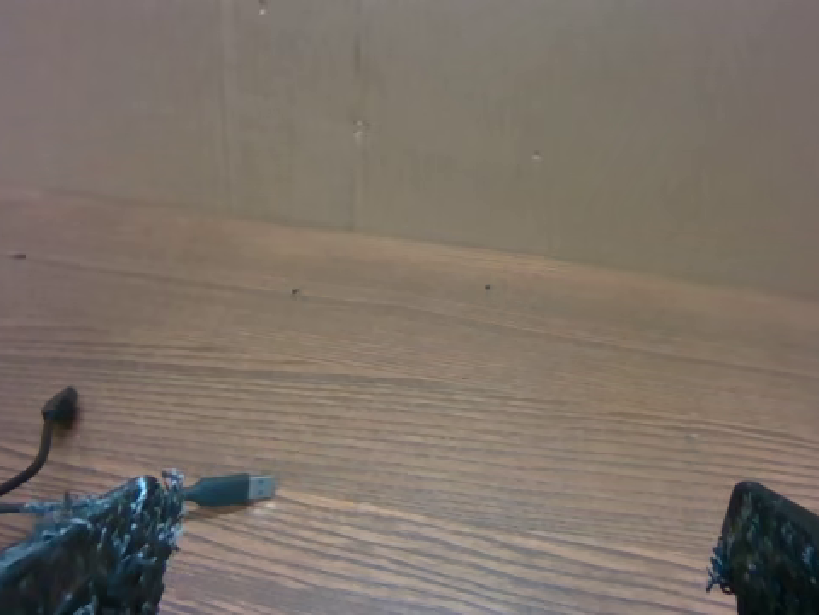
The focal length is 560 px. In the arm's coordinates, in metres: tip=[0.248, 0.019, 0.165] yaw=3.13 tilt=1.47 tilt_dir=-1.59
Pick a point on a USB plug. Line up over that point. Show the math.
USB plug: at (232, 489)
Where the gripper would land: below the picture
Gap right in the picture: about -0.107 m
Gap up in the picture: about 0.146 m
Picture right, in the arm's axes = (cos(yaw), sin(yaw)) = (cos(3.13), sin(3.13)) = (-1.000, 0.012)
Picture up, in the arm's axes = (-sin(yaw), cos(yaw)) = (-0.012, -1.000)
Move = gap right * picture right + gap up * picture up = -0.107 * (-1.000, 0.012) + 0.146 * (-0.012, -1.000) = (0.105, -0.147) m
Goal = tip + move = (0.248, 0.019) + (0.105, -0.147) = (0.353, -0.128) m
Distance to move = sqrt(0.105^2 + (-0.147)^2) = 0.181 m
Lined up already (within 0.02 m)? 0.181 >= 0.02, so no
